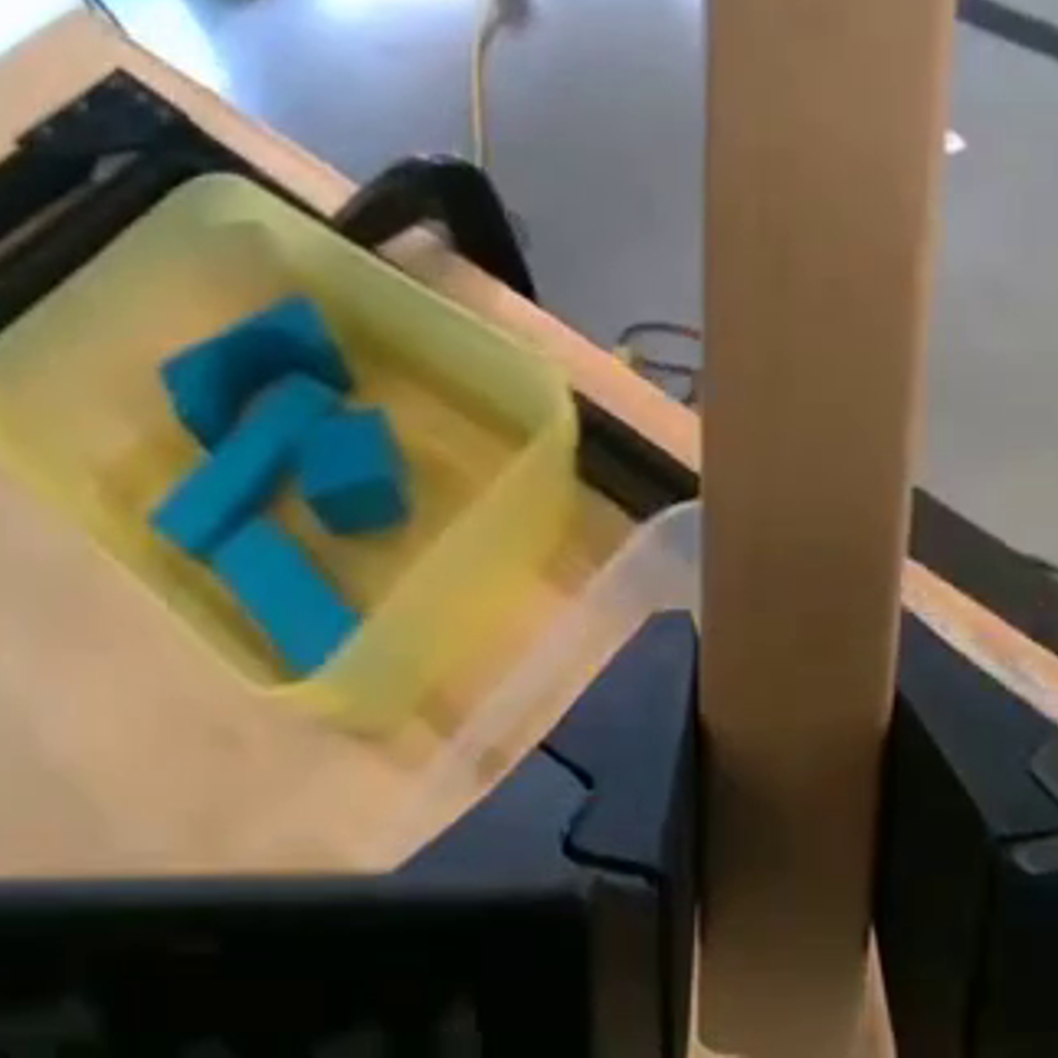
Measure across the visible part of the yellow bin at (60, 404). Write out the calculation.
Physical size ≈ 14.2 cm
Opposite edges: (150, 589), (419, 285)
Apparent size = √((419 − 150)² + (589 − 285)²) = 406 px
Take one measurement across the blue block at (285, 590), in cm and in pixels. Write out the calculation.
Physical size ≈ 2.5 cm
Opposite edges: (253, 618), (314, 568)
Apparent size = √((314 − 253)² + (618 − 568)²) = 79 px
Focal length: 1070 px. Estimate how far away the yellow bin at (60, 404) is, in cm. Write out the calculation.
Depth = focal length × physical size / apparent size = 1070 × 14.2 / 406 = 37.4 cm
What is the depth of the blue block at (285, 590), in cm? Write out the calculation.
Depth = focal length × physical size / apparent size = 1070 × 2.5 / 79 = 33.9 cm
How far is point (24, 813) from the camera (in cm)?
33.8
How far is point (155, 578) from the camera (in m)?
0.369
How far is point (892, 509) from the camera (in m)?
0.071
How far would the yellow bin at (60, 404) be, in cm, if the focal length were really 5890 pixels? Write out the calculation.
Depth = focal length × physical size / apparent size = 5890 × 14.2 / 406 = 206.0 cm
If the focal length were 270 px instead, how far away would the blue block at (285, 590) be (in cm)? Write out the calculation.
Depth = focal length × physical size / apparent size = 270 × 2.5 / 79 = 8.5 cm
